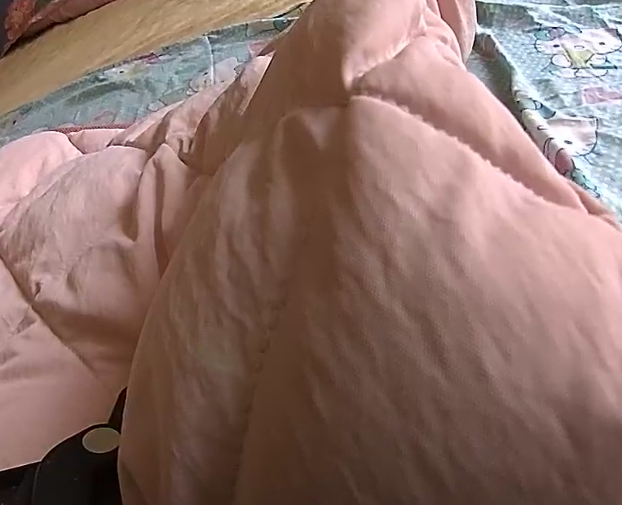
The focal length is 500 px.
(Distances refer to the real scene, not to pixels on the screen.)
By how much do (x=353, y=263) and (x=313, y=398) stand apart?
0.017 metres

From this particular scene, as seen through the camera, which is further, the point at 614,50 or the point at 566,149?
the point at 614,50

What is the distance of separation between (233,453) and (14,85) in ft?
3.437

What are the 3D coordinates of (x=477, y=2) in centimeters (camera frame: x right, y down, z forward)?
(17.8, -25.3, 45.1)

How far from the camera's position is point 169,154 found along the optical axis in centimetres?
15.5

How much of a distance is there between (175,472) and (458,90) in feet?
0.243

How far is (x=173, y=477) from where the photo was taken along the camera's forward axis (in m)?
0.062

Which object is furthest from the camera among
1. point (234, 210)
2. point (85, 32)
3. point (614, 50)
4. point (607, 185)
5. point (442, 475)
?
point (85, 32)

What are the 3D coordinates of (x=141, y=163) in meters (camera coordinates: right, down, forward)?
(-0.056, -0.030, 0.158)

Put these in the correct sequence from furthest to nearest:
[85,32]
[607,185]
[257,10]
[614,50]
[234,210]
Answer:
[85,32]
[257,10]
[614,50]
[607,185]
[234,210]

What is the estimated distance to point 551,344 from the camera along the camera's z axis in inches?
2.07

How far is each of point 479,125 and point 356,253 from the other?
1.31 inches

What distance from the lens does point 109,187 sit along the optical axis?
0.153m

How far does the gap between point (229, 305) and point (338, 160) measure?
2.6 centimetres

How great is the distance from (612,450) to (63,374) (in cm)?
12.6

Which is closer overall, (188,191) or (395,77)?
(395,77)

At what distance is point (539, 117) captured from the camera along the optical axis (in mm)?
291

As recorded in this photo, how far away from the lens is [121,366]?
120 millimetres

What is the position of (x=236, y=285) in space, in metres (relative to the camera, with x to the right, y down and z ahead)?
(-0.010, 0.005, 0.070)

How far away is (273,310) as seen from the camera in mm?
67

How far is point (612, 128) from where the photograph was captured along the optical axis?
0.282m

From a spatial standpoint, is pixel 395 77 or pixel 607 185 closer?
pixel 395 77

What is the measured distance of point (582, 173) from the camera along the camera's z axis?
9.17 inches
